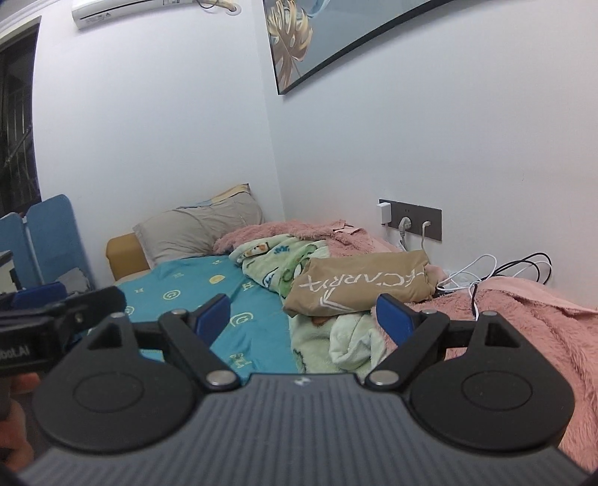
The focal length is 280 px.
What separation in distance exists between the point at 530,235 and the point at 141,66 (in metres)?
1.940

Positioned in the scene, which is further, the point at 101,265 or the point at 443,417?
the point at 101,265

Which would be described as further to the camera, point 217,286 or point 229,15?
point 229,15

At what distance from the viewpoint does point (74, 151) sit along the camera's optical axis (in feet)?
3.868

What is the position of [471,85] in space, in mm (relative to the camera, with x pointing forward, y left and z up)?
(470, -371, 322)

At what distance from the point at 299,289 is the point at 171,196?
1246 millimetres

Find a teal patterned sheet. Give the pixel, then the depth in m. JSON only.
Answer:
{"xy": [194, 281], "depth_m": 1.086}

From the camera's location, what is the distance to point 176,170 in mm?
1468

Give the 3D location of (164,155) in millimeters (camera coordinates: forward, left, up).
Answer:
(1424, 799, 431)

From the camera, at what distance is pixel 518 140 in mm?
413

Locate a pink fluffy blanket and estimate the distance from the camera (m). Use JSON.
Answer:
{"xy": [523, 325], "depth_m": 0.240}

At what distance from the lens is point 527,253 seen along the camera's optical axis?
17.77 inches

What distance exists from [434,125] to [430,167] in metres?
0.114

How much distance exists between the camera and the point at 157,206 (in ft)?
4.763

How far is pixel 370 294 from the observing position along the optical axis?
46.2cm

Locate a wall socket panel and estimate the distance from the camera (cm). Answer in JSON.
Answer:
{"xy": [415, 220], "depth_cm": 76.3}

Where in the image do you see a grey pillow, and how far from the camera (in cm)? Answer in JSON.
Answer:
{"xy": [202, 228], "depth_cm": 136.8}

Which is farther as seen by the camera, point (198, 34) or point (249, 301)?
point (198, 34)

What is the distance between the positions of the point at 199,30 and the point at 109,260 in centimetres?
148.7

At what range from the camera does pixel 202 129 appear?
1.486 metres

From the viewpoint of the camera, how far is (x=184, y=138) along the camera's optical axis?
145.1 centimetres
